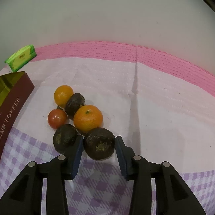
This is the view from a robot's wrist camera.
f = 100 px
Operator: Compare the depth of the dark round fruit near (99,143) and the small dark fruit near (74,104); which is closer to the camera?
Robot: the dark round fruit
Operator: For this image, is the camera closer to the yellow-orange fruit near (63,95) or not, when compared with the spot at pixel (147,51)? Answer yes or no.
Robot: yes
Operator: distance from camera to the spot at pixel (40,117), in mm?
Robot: 158 mm
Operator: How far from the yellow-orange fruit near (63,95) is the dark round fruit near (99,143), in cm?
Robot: 9.6 cm
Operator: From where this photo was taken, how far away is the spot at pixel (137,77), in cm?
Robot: 21.2 cm
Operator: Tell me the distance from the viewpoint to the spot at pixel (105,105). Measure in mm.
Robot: 174 mm
